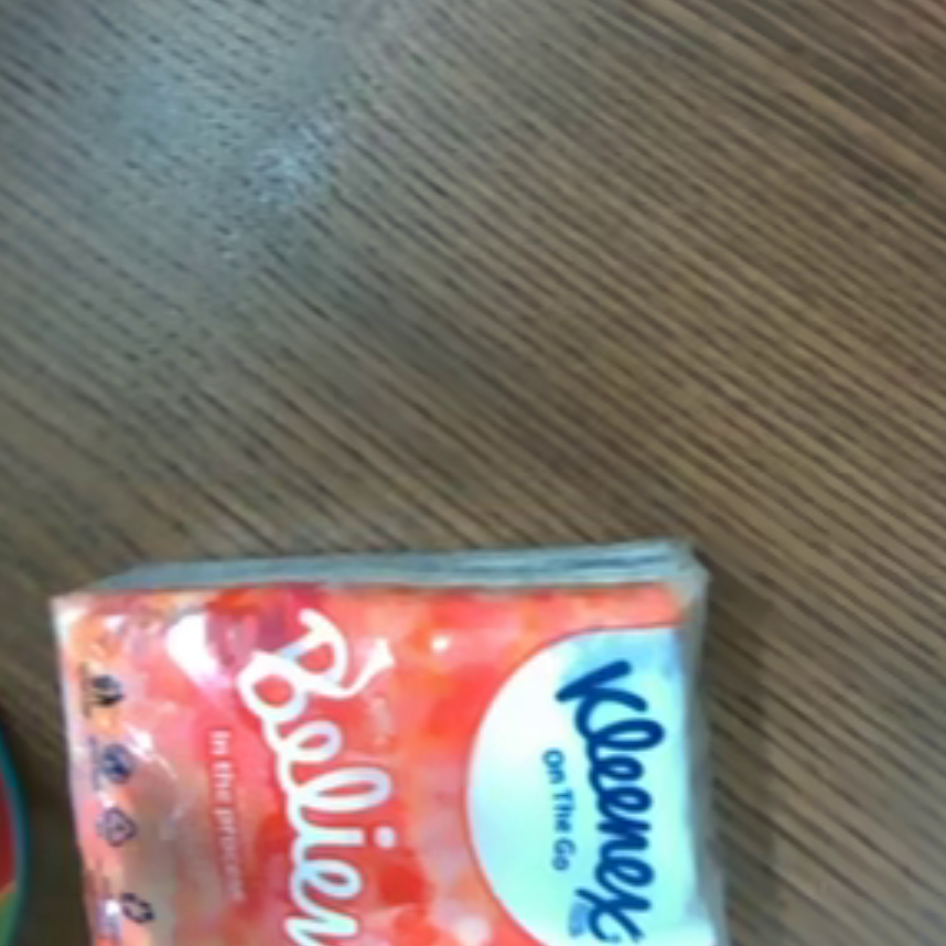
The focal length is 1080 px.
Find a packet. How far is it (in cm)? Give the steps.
Position in the image: (388, 739)
Edge pixels: (73, 807), (707, 779)
Size in pixels = √((707 − 73)² + (807 − 779)²) = 635 px
True size ≈ 7.0 cm
Depth = focal length × true size / size in pixels = 1080 × 7.0 / 635 = 11.9 cm
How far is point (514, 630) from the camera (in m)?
0.111
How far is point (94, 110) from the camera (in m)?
0.144
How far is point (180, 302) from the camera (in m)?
0.144
